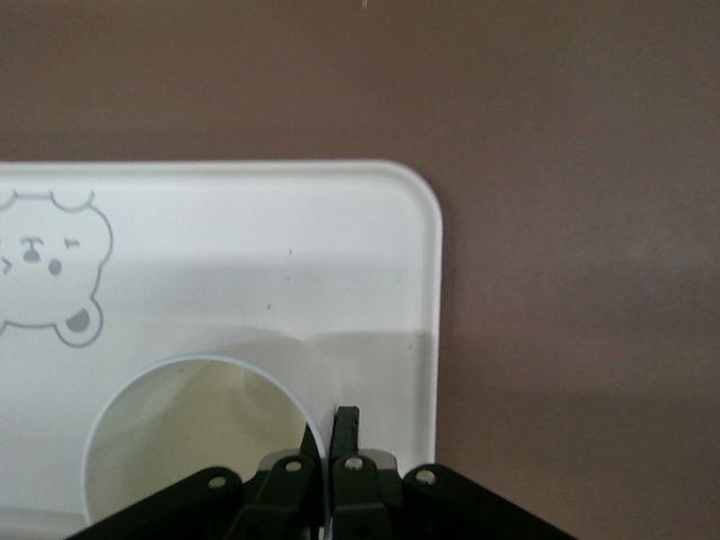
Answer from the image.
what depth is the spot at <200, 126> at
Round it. 24 centimetres
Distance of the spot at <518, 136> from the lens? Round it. 22 centimetres
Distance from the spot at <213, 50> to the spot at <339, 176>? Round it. 10 centimetres
